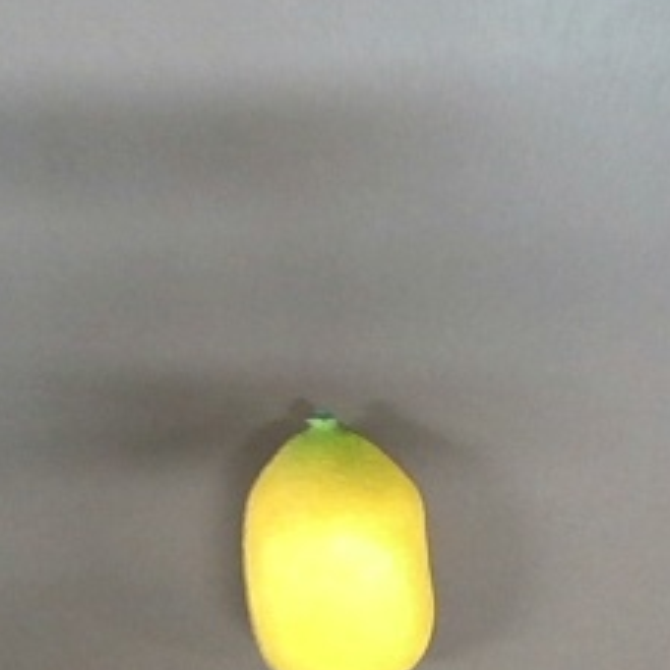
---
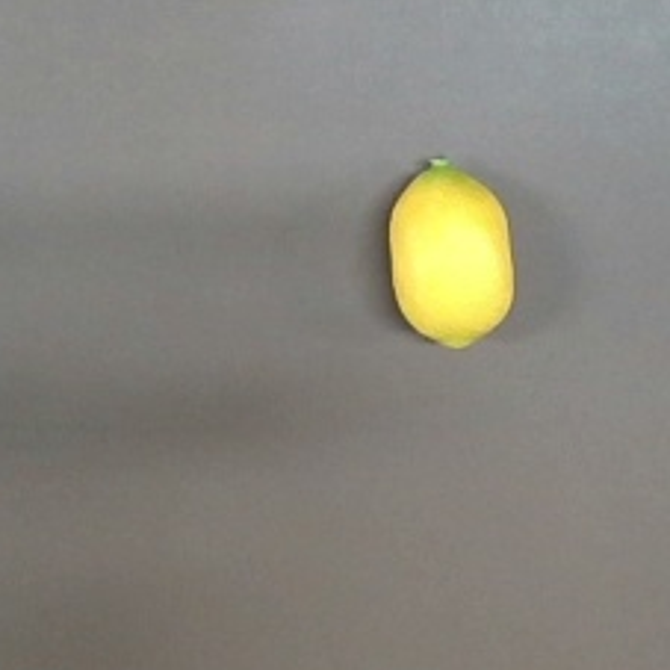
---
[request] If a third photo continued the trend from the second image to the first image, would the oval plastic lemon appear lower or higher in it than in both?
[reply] Lower
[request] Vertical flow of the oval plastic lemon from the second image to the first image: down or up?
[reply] Down
